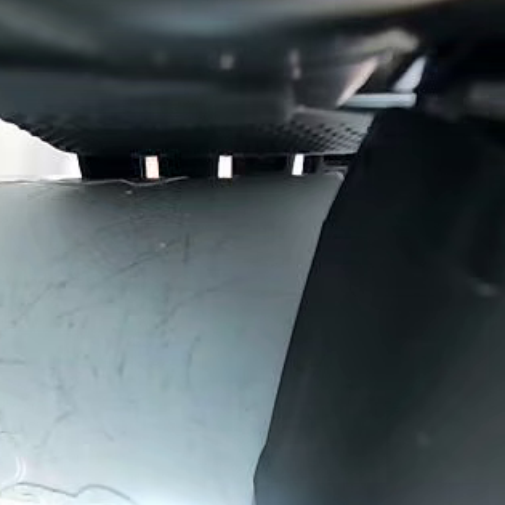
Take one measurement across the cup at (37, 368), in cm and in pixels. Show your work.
Real size ≈ 5.7 cm
Edge pixels: (19, 491), (65, 180)
Size in pixels = sqrt((65 - 19)^2 + (491 - 180)^2) = 314 px
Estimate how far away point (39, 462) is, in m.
0.081
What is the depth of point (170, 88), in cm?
5.4
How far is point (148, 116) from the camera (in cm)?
6.4
